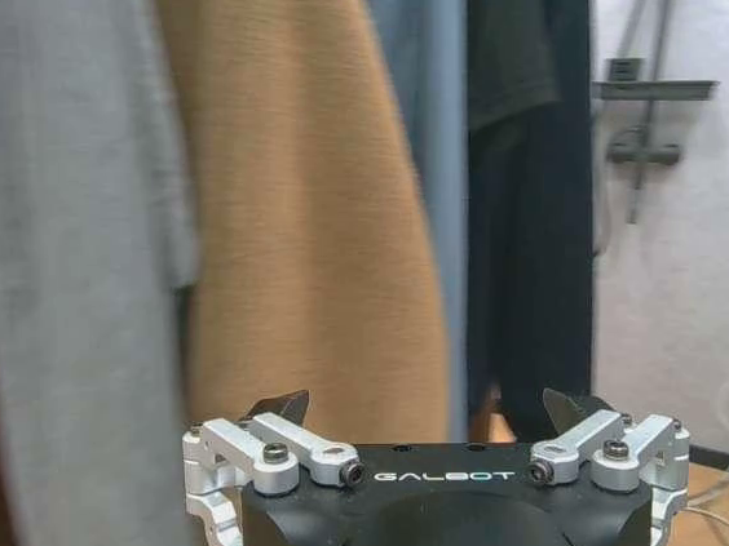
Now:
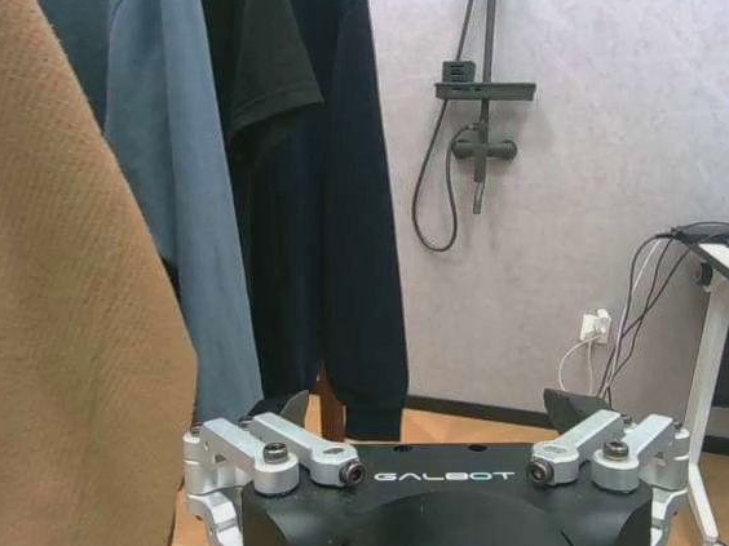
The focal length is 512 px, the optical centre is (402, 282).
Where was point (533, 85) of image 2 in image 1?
[710, 83]
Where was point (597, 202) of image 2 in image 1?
out of view
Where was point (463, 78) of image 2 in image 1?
[628, 76]
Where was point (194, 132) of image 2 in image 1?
[452, 132]
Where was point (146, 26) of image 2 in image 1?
[414, 19]
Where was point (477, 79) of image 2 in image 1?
[645, 77]
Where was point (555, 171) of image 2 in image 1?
[727, 178]
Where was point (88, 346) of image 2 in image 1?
[378, 362]
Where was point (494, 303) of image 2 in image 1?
[641, 321]
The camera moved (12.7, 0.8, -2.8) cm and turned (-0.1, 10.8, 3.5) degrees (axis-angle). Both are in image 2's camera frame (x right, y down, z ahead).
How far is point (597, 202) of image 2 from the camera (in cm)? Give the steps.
In image 1: out of view, so can't triangulate
Depth by eye ≈ 151.6 cm
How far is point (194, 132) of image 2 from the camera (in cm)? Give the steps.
In image 1: (452, 132)
Lens distortion: small
Corrected for the turn = (452, 132) rotated by (0.1, -10.8, -3.5) degrees = (346, 131)
Shift in x = 346 - 194 = 152 px
Pixels from centre = 346 - 402 = -56 px
Depth = (focal length · move right - pixels from centre · move ahead) / shift = (512 · 12.7 - (-56) · (-2.8)) / 152 = (6502.4 - 156.8) / 152 = 6345.6 / 152 = 41.7 cm
